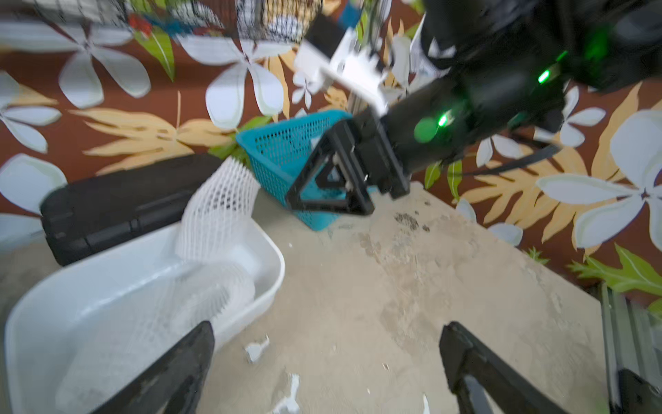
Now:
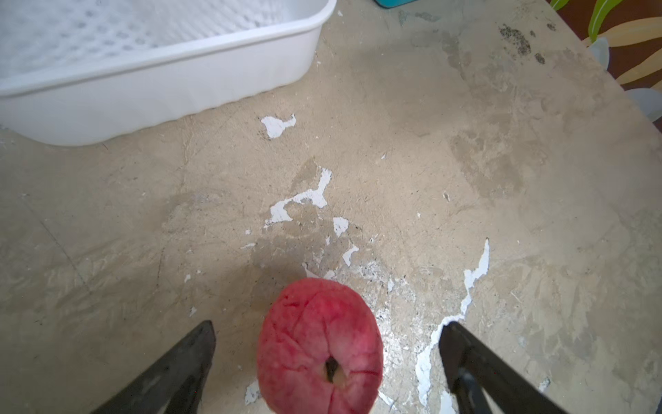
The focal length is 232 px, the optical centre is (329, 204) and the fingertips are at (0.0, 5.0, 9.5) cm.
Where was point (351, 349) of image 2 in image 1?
out of view
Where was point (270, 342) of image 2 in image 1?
out of view
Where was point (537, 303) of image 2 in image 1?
out of view
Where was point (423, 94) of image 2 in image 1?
[354, 285]
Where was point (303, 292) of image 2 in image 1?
out of view
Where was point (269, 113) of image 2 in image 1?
[250, 341]
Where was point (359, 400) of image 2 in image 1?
out of view
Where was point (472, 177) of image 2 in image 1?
[401, 342]
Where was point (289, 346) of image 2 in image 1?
out of view
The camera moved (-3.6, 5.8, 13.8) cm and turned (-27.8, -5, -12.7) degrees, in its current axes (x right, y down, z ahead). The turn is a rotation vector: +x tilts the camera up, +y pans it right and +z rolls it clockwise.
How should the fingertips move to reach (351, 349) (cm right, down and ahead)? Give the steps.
In image 1: out of view, so can't triangulate
Depth by eye ≈ 10.2 cm
Right of the camera ≈ 1.0 cm
Down from the camera ≈ 6.0 cm
Offset = (right, down, depth) - fingertips = (1.0, 6.0, 10.2) - (0.0, 5.0, 9.5) = (1.0, 1.0, 0.7) cm
Between the fingers? maybe
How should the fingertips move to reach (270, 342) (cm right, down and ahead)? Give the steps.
In image 1: out of view, so can't triangulate
Depth by eye ≈ 10.6 cm
Right of the camera ≈ -2.7 cm
Down from the camera ≈ 5.9 cm
Offset = (right, down, depth) - fingertips = (-2.7, 5.9, 10.6) - (0.0, 5.0, 9.5) = (-2.7, 0.9, 1.1) cm
Between the fingers? maybe
